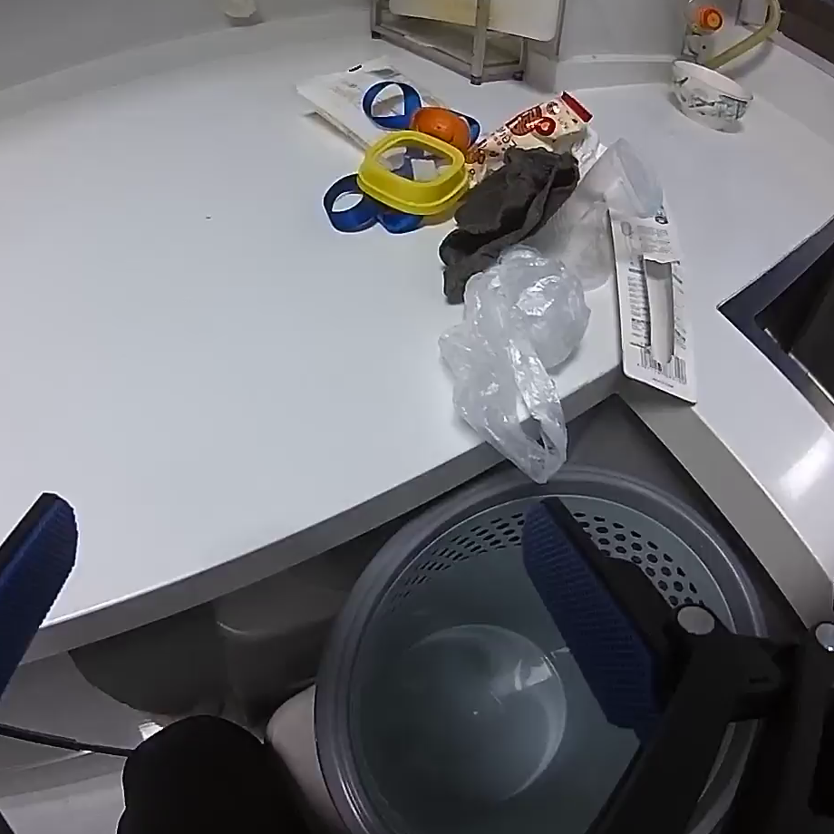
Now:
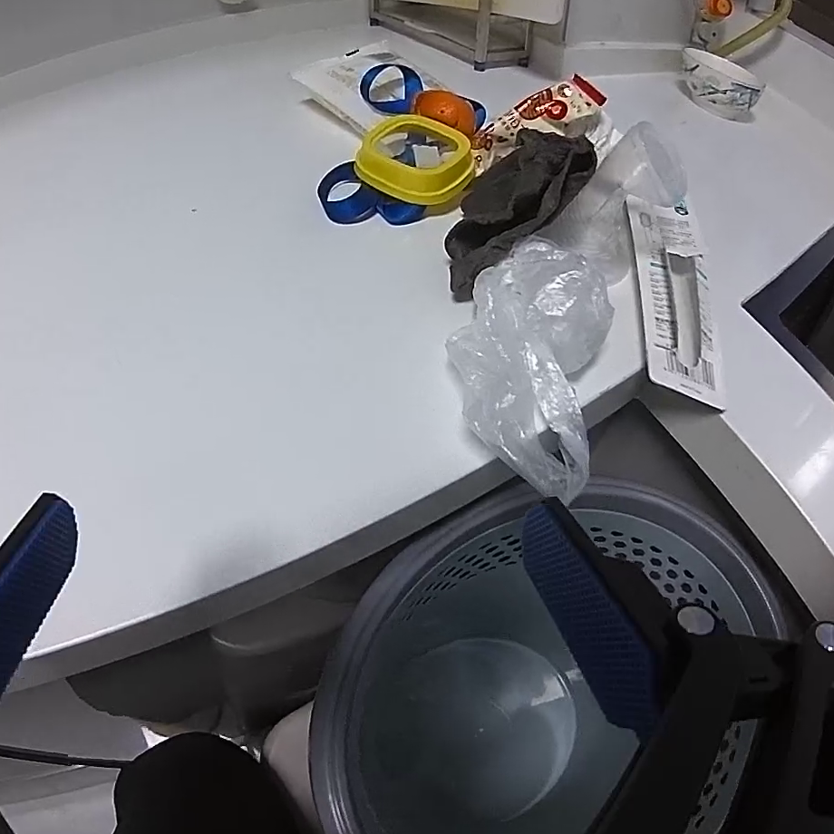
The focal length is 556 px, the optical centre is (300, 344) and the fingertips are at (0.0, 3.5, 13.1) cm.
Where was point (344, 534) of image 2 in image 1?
[334, 513]
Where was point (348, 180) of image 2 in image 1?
[351, 192]
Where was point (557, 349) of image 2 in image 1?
[538, 345]
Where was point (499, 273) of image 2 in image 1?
[487, 278]
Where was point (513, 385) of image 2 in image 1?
[497, 376]
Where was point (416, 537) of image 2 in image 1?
[408, 517]
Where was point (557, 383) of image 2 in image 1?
[538, 376]
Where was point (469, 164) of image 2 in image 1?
[463, 177]
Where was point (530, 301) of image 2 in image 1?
[513, 303]
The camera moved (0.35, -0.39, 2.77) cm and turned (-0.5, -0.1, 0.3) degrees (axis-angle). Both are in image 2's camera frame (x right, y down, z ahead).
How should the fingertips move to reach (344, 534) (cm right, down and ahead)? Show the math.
Match in image 1: (334, 513)
Lens distortion: too large to triangulate
Depth by eye ≈ 19.6 cm
Right of the camera ≈ 1.6 cm
Down from the camera ≈ 7.0 cm
Offset = (right, down, depth) − fingertips = (1.6, 7.0, 19.6) − (0.0, 3.5, 13.1) = (1.6, 3.5, 6.5) cm
Would the fingertips close on that exact spot? no
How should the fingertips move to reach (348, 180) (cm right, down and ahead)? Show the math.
Match in image 1: (351, 192)
Lens distortion: small
Without the rotation = (351, 192) rotated by (0.5, 0.1, -0.3) degrees = (351, 186)
Shift in y = 186 − 180 = 6 px, too small to triangulate
Depth by eye ≈ 34.9 cm
Right of the camera ≈ 3.1 cm
Down from the camera ≈ -10.6 cm
Offset = (right, down, depth) − fingertips = (3.1, -10.6, 34.9) − (0.0, 3.5, 13.1) = (3.1, -14.1, 21.8) cm
Would the fingertips close on that exact spot? no
